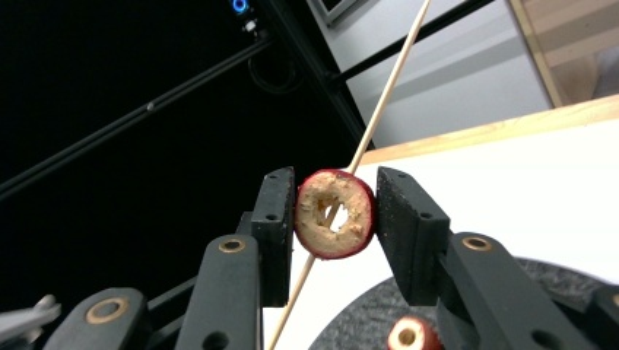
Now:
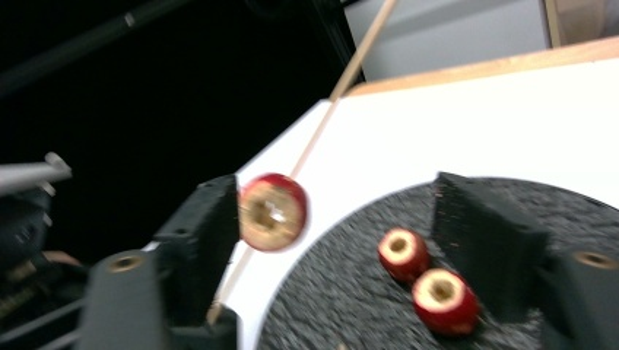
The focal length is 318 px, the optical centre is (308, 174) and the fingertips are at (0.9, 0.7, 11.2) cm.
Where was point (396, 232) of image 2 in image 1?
[405, 321]
